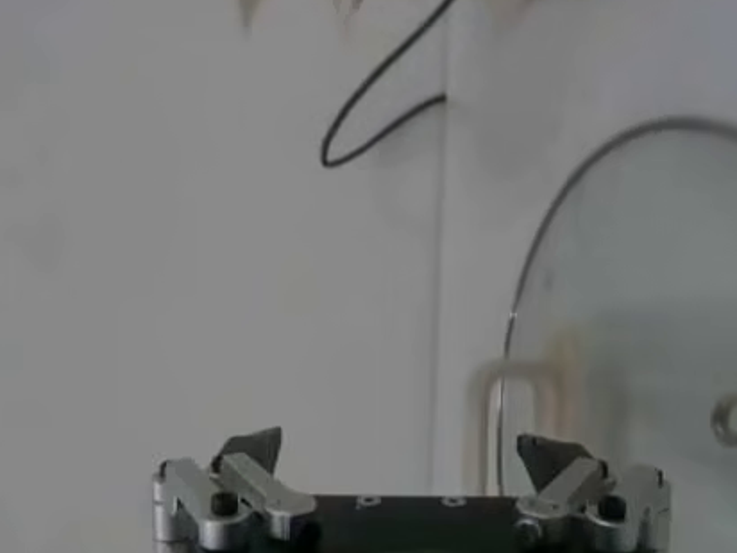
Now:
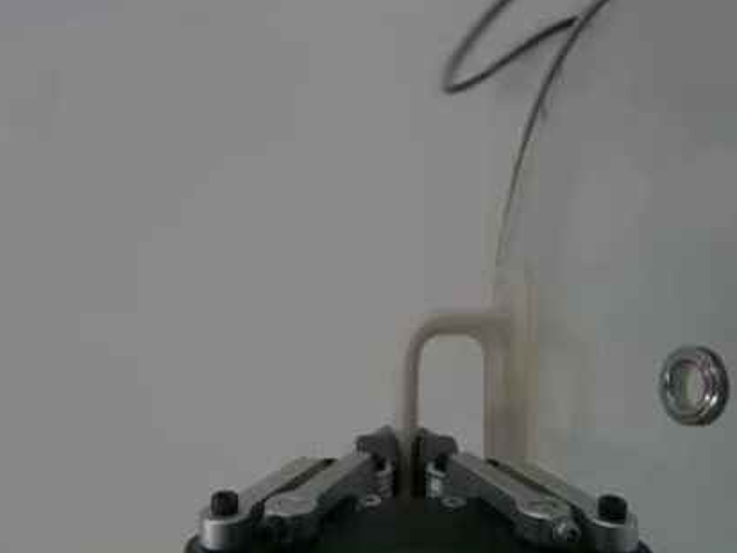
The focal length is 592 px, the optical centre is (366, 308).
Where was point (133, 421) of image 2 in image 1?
[5, 490]
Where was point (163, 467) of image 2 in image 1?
[38, 532]
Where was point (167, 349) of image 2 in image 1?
[35, 417]
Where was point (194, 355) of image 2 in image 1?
[62, 420]
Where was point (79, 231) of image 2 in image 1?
out of view
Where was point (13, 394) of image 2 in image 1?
out of view
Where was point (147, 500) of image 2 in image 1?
out of view
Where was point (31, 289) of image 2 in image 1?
out of view
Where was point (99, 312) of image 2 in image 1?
out of view
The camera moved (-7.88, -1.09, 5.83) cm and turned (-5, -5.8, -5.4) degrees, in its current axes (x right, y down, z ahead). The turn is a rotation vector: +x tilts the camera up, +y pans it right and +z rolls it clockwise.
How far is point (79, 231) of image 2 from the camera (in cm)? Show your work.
In image 1: out of view, so can't triangulate
Depth ≈ 50.3 cm
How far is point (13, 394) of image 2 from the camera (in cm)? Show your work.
In image 1: out of view, so can't triangulate
Depth ≈ 50.3 cm
